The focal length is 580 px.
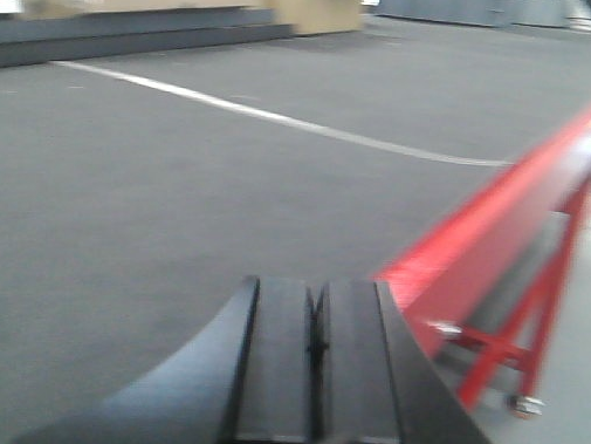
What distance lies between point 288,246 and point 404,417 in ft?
1.224

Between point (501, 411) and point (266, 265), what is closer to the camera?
point (266, 265)

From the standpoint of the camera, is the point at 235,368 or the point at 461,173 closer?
the point at 235,368

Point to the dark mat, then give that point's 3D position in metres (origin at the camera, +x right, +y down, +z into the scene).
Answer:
(119, 209), at (-0.153, -0.012, 0.509)

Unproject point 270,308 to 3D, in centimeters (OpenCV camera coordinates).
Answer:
(-0.5, 1.7, 11.5)

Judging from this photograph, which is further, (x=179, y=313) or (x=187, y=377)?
(x=179, y=313)

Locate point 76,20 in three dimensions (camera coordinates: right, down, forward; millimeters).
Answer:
(-417, -385, 1099)

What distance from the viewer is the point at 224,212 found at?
511 mm

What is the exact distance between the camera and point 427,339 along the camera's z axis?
39.4cm

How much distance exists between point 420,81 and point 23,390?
0.994 m

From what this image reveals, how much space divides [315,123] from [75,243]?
17.02 inches

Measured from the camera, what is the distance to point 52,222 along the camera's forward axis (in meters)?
0.478

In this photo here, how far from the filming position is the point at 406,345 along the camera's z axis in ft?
0.345

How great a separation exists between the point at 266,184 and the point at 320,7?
1.225 m

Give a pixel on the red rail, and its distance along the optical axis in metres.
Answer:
[493, 233], 0.552 metres

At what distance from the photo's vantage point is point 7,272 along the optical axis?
1.319 ft

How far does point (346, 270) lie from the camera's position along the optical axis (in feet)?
1.388

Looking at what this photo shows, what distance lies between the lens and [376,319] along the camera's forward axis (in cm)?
11.2

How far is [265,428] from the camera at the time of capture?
0.085 m
